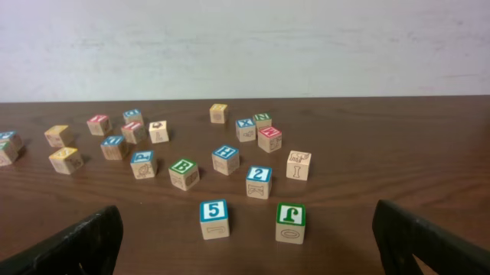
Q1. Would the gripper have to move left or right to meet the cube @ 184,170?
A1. left

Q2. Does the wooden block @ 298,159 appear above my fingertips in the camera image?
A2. yes

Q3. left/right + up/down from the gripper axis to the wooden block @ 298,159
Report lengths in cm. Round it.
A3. 8 cm to the right, then 10 cm down

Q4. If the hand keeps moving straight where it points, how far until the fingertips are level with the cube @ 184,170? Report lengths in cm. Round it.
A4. 21 cm

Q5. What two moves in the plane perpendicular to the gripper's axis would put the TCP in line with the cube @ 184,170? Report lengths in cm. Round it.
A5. 8 cm to the left, then 11 cm down

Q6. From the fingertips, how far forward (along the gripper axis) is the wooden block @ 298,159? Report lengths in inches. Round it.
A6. 9 in

